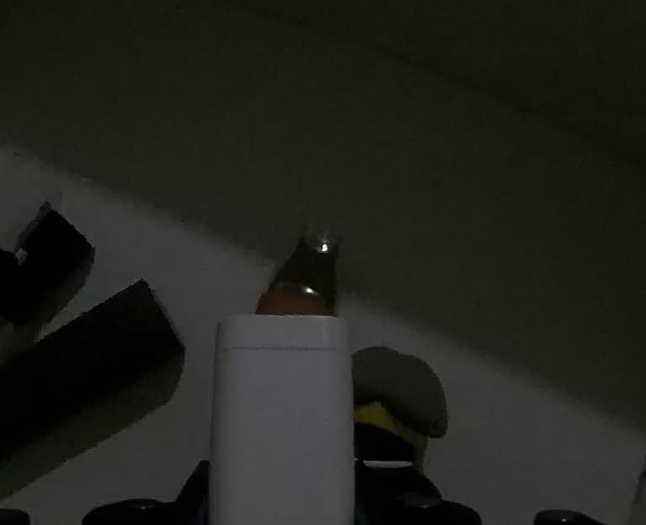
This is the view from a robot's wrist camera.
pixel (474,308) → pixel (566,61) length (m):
0.093
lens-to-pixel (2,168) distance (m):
0.225
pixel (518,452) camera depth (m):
0.183
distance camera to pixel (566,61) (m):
0.202
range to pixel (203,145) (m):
0.228
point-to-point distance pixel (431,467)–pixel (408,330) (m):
0.044
